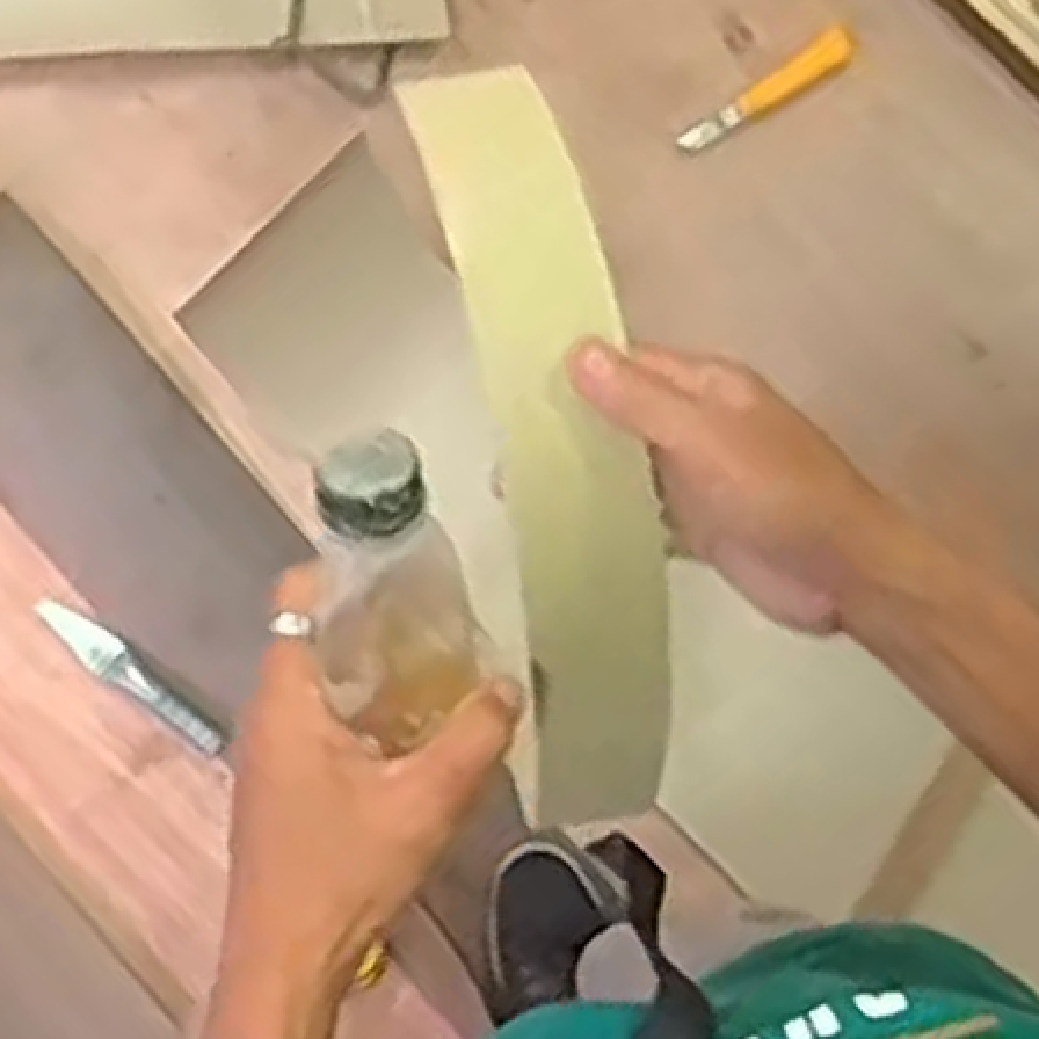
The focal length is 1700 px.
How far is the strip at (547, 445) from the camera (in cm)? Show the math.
Endpoints: (485, 68), (628, 814)
Real size ≈ 28.2 cm
Size in pixels = √((628 − 485)² + (814 − 68)²) = 760 px
Distance = focal length × real size / size in pixels = 1700 × 28.2 / 760 = 63.1 cm
